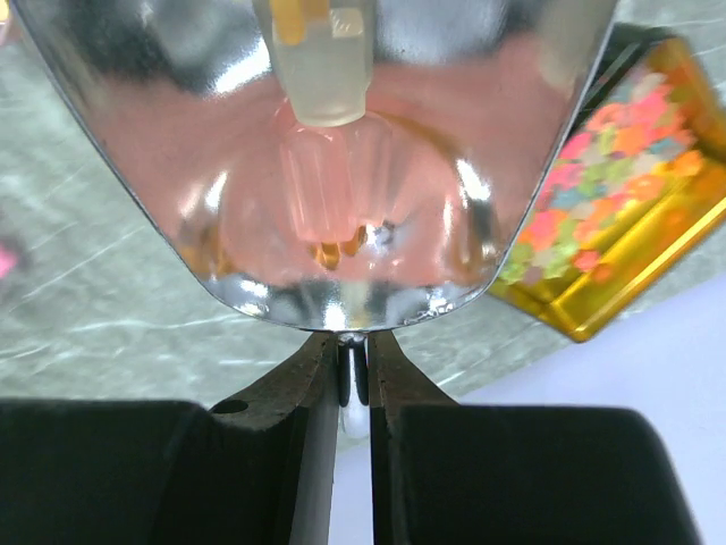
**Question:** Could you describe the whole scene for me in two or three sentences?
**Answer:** Two black gripper jaws are at the edge of a large, shiny, silver-looking object with pinkish reflections inside it. To the right, a gold container holds lots of small, colourful pieces in pink, orange, green and other shades. Both are above or on a grey, marble-patterned surface, with a plain pale lavender area in the lower right.

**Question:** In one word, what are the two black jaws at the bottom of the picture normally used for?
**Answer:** Gripping

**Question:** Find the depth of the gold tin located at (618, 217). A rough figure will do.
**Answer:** around 35 cm

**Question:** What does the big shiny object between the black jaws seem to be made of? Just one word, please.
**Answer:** Metal

